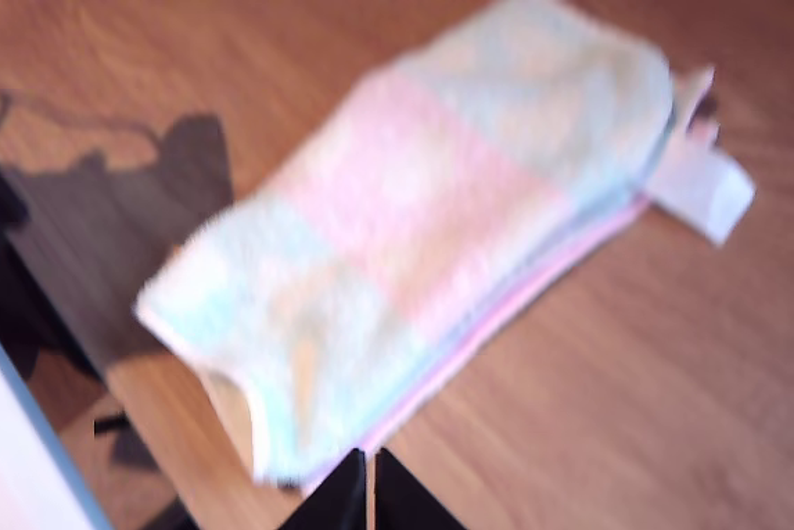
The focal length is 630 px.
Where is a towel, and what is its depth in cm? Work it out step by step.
Position in the image: (481, 160)
Endpoints: (214, 401), (625, 35)
Apparent size = sqrt((625 - 214)^2 + (401 - 35)^2) = 550 px
Real size ≈ 24.3 cm
Distance from the camera = focal length * real size / apparent size = 630 * 24.3 / 550 = 27.8 cm
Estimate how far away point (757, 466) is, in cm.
21.6
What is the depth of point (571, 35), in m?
0.29
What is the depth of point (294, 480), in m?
0.23
